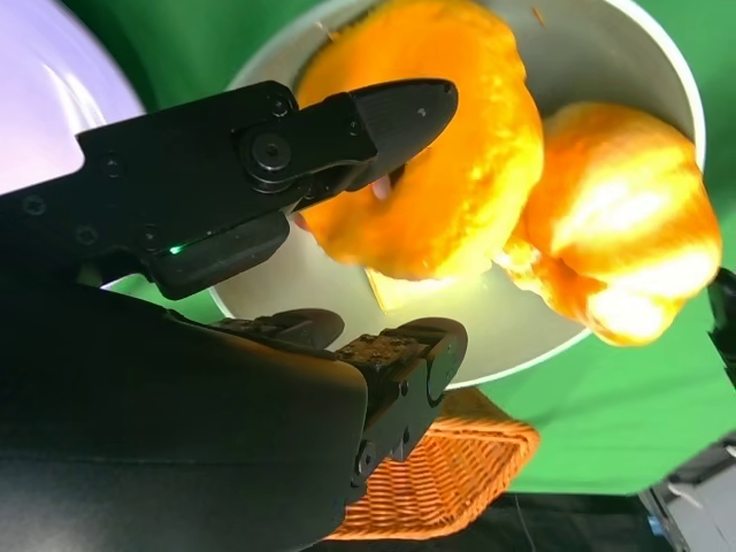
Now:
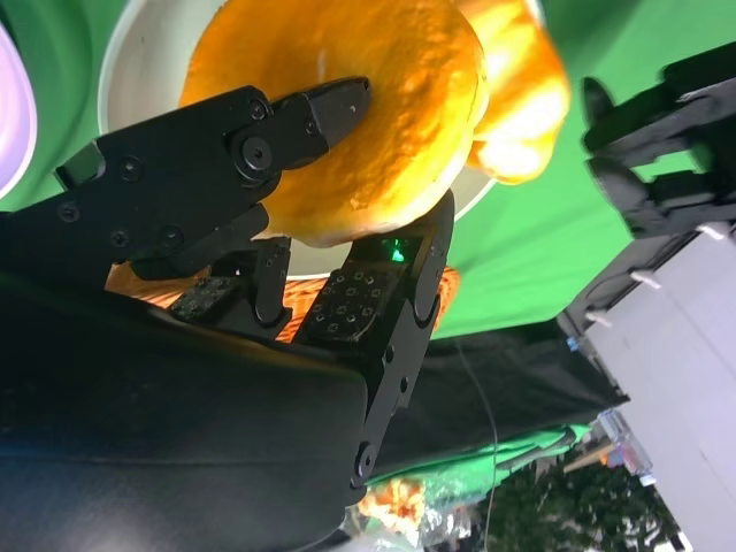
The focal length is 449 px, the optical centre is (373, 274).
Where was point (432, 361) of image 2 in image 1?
[487, 512]
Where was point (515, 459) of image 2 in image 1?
out of view
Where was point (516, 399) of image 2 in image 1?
out of view
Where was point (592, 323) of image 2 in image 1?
[676, 498]
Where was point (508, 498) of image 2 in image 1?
out of view
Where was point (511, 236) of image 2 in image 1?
[598, 395]
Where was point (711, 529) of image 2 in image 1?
out of view
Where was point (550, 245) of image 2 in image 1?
[642, 411]
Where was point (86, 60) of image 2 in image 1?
hidden
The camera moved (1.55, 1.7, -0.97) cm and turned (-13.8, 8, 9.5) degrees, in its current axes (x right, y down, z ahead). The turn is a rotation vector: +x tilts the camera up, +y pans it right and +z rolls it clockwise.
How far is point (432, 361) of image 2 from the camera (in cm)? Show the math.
Match in image 1: (487, 512)
Lens distortion: small
Corrected for the turn = (487, 512) rotated by (13.8, -8, -9.5) degrees = (440, 369)
Parallax in x = 440 - 432 = 8 px, too small to triangulate
Depth by eye ≈ 99.7 cm
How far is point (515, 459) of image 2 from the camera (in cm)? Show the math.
Match in image 1: out of view, so can't triangulate
Depth by eye ≈ 101.0 cm
